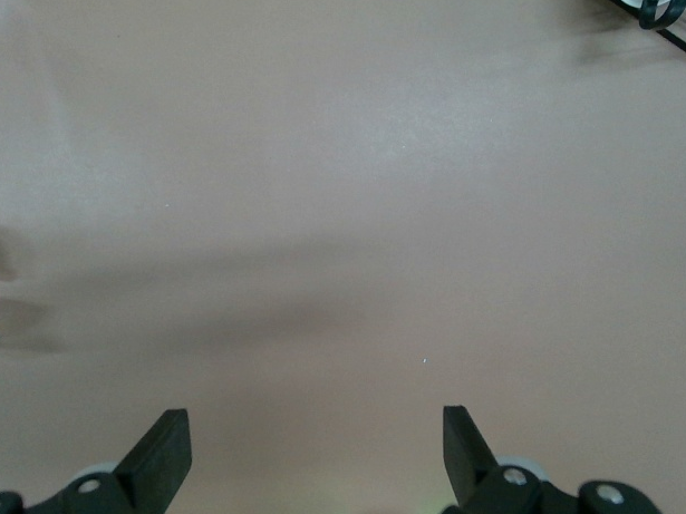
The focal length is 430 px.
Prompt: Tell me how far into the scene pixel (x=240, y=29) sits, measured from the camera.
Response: About 0.570m

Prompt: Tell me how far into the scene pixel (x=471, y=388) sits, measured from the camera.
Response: About 0.650m

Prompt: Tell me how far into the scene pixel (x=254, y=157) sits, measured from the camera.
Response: About 0.602m

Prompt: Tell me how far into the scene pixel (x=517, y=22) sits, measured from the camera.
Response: About 0.551m

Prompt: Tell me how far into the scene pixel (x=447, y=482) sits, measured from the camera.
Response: About 0.680m

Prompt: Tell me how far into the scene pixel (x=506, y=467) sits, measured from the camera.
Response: About 0.109m

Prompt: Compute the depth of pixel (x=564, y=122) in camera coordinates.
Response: About 0.572m

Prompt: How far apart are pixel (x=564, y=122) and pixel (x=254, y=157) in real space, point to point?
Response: About 0.424m

